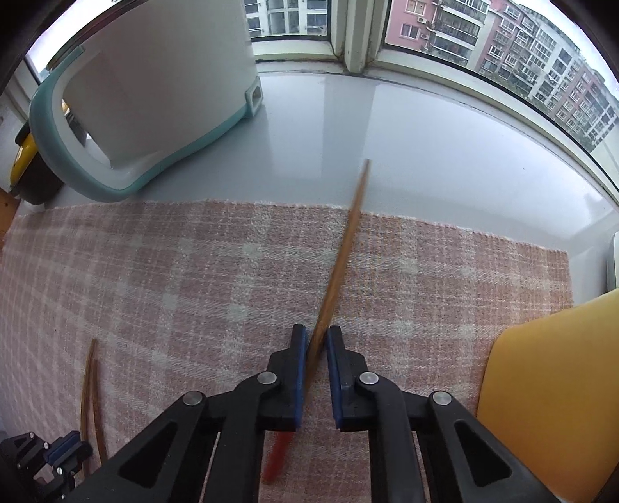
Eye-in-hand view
Depth-wise, of the surface at (360, 464) and the surface at (201, 225), the nearer is the surface at (360, 464).
Looking through the camera, the surface at (367, 341) is about 114 millimetres away.
The z-distance from the camera to the surface at (486, 254) is 130 millimetres.
From the lens, the surface at (207, 211) is about 144 millimetres away.
